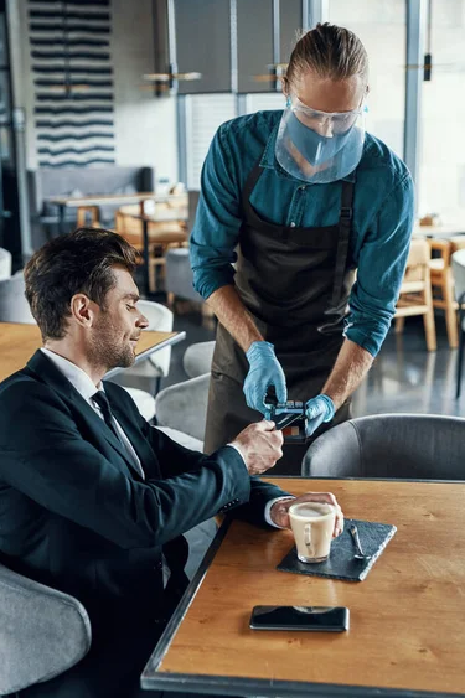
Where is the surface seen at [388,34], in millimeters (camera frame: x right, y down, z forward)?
(1369, -2759, 7918)

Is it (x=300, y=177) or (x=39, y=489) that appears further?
(x=300, y=177)

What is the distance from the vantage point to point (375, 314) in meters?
2.22

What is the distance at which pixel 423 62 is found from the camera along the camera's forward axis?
7.54 meters

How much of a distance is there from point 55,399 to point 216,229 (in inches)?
33.5

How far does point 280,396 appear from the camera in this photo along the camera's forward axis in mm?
2053

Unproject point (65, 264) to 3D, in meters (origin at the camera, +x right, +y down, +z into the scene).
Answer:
(-0.30, -0.15, 1.64)

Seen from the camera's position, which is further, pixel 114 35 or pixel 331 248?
pixel 114 35

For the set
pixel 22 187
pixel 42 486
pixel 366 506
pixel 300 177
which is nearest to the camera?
pixel 42 486

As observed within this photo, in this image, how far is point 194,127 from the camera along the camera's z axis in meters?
12.9

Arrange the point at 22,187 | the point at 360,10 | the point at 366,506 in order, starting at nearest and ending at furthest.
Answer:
the point at 366,506, the point at 360,10, the point at 22,187

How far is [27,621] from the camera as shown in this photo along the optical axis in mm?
1485

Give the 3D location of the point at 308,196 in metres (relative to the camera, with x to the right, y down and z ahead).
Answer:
(0.18, -0.37, 2.18)

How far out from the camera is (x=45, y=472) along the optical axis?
1.46m

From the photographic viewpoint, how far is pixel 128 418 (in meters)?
1.81

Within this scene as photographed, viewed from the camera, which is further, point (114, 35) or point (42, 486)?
point (114, 35)

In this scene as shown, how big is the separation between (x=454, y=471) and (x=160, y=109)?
11391mm

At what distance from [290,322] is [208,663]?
3.93 ft

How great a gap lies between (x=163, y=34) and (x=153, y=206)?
5.08 metres

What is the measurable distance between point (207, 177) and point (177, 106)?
36.6 feet

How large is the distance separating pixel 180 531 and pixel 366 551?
0.32 metres

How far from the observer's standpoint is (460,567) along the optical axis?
4.90ft

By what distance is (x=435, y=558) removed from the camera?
60.2 inches
